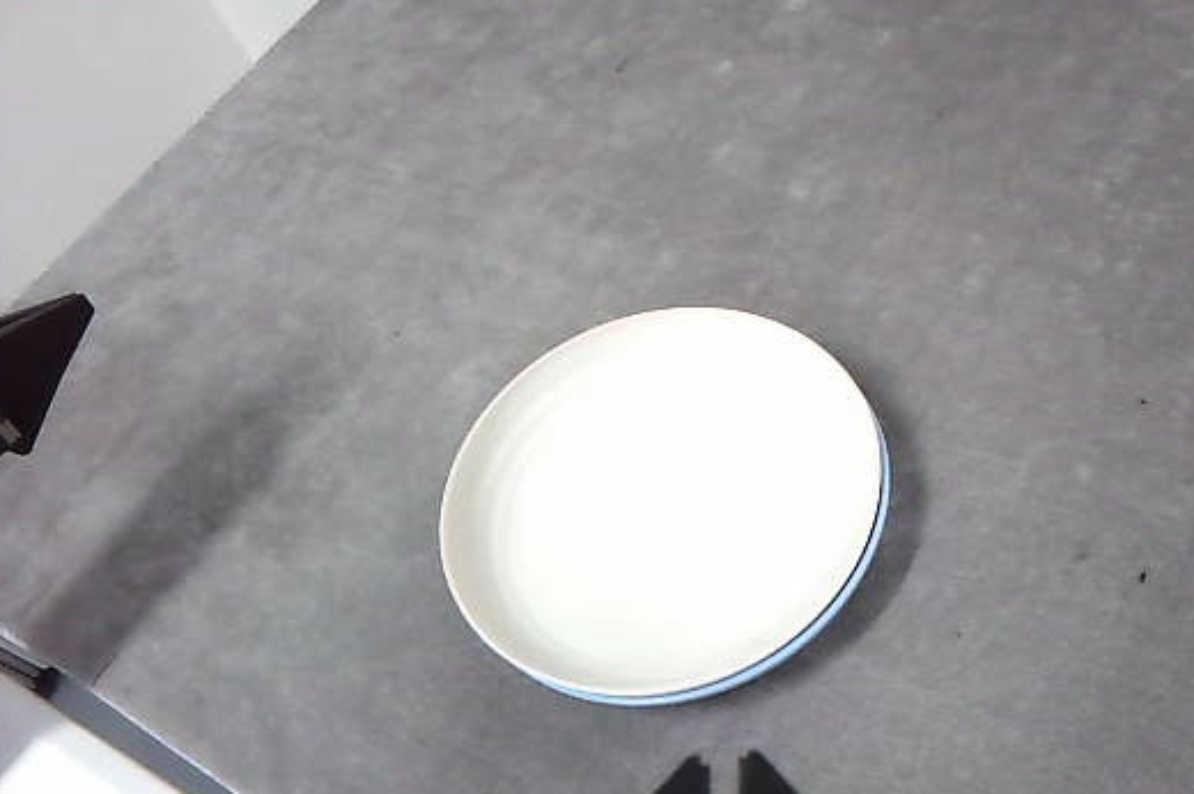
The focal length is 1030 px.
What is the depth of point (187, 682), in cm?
51.5
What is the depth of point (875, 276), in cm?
53.4
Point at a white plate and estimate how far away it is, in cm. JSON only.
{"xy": [667, 494], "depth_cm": 48.5}
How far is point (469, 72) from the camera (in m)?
0.736
